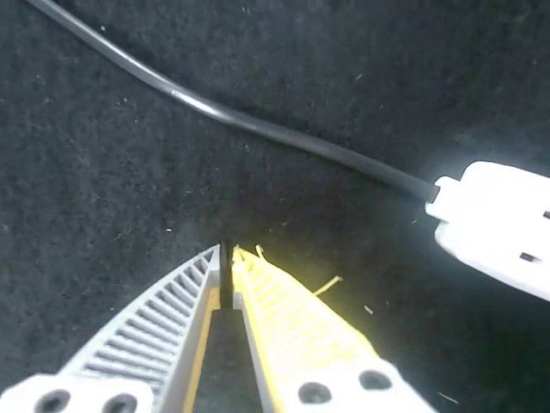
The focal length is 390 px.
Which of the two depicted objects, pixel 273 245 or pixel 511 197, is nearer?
pixel 511 197

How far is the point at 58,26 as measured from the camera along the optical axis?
11.2cm

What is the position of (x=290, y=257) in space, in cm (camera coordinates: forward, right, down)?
(12.0, 0.8, 1.8)

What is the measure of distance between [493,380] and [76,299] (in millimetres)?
133

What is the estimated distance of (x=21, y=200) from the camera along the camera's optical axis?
119 mm

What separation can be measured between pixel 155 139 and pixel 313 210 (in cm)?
5.2

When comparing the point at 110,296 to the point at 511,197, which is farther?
the point at 110,296

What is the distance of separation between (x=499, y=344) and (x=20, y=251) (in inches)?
5.94

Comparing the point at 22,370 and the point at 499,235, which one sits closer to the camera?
the point at 499,235

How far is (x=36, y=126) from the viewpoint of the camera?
116 millimetres

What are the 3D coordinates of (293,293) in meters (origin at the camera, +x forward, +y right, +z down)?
(0.097, 0.007, 0.023)

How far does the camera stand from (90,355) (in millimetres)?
79

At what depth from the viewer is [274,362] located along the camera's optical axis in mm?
79

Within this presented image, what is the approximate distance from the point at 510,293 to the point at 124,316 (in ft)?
0.362

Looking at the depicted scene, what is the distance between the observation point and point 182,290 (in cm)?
10.0

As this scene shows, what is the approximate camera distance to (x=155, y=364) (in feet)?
0.258

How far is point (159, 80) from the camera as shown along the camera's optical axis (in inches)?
4.45

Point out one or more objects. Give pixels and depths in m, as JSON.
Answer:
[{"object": "socket", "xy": [503, 229], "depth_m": 0.099}]
